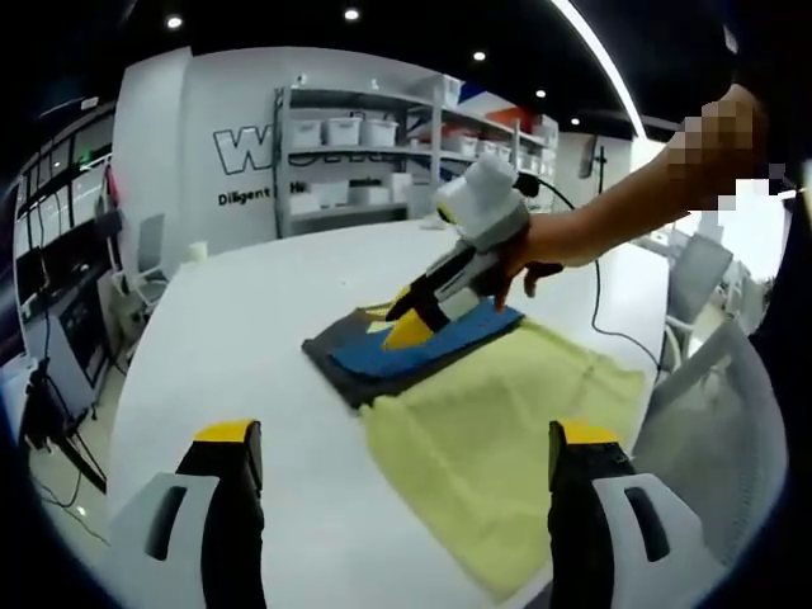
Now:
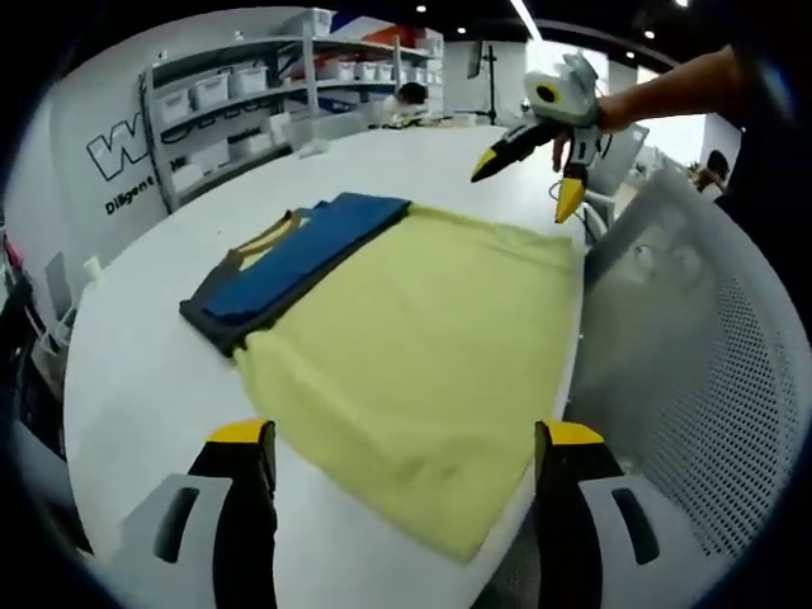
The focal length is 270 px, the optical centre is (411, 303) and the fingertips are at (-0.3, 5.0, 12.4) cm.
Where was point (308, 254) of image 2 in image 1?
[436, 341]
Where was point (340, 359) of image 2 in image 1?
[454, 441]
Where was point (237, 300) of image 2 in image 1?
[366, 361]
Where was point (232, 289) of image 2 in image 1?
[361, 349]
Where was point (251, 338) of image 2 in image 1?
[379, 401]
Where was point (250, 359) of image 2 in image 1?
[376, 419]
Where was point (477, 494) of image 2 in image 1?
[527, 555]
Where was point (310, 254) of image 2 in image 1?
[437, 341]
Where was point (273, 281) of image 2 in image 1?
[402, 355]
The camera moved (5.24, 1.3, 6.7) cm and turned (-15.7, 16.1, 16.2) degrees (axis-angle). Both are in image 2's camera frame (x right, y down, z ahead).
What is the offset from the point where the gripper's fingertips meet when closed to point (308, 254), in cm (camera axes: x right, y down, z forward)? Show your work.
Match in image 1: (436, 341)
Lens distortion: too large to triangulate
Depth ≈ 31.0 cm
Right of the camera ≈ -12.5 cm
Down from the camera ≈ -6.0 cm
From the fingertips = (right, down, depth) - fingertips = (-12.5, -6.0, 31.0) - (-0.3, 5.0, 12.4) = (-12.2, -11.0, 18.6) cm
If I closed now, would that point be between the fingertips? no
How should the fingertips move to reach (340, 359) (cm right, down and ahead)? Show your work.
Match in image 1: (454, 441)
Lens distortion: too large to triangulate
Depth ≈ 20.5 cm
Right of the camera ≈ -5.6 cm
Down from the camera ≈ 4.4 cm
From the fingertips = (right, down, depth) - fingertips = (-5.6, 4.4, 20.5) - (-0.3, 5.0, 12.4) = (-5.3, -0.6, 8.1) cm
If I closed now, would that point be between the fingertips? no
